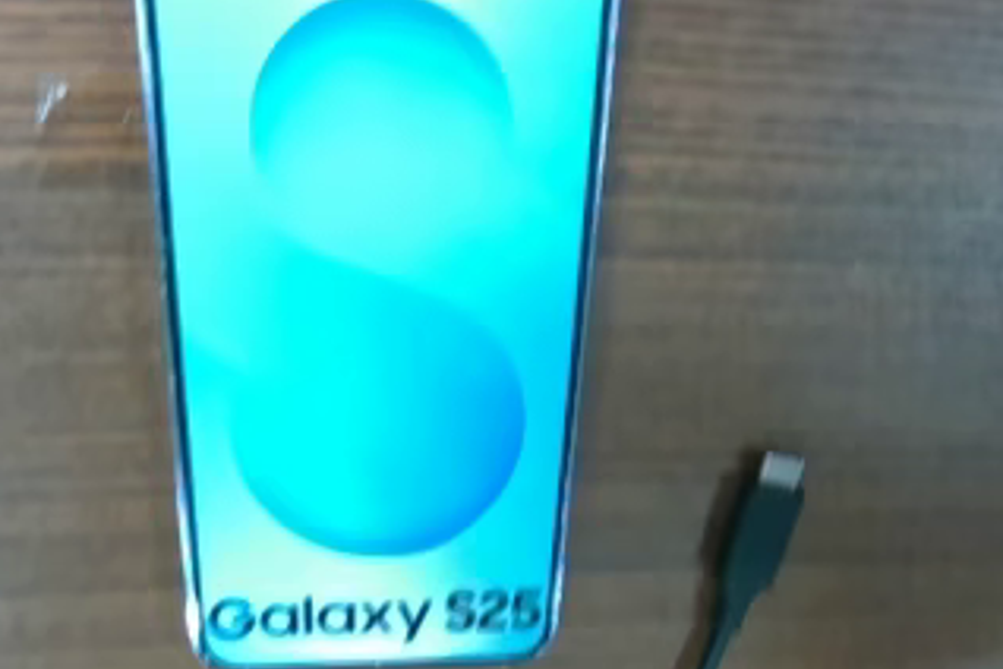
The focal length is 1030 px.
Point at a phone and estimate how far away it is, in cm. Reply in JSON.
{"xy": [376, 52], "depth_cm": 15.3}
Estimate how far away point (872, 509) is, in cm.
21.4
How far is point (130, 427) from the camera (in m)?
0.182
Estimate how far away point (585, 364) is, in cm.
19.0
